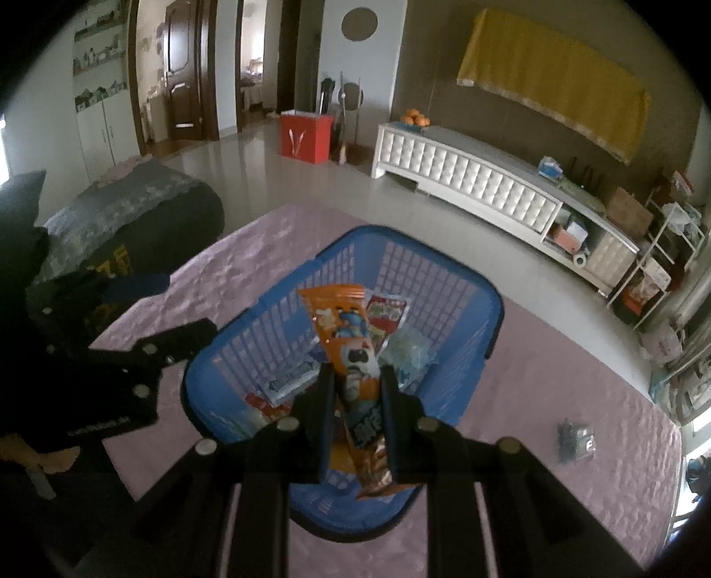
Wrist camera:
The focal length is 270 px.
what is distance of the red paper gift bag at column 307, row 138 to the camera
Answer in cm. ~157.2 cm
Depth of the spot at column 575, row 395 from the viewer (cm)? ~30.2 cm
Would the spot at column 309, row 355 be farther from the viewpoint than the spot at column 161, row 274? Yes
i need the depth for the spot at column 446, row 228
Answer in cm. ~134.1 cm
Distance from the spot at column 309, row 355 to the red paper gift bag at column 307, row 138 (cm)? ~177.4 cm
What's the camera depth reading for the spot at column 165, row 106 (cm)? ~192.4 cm
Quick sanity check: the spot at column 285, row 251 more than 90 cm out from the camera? No
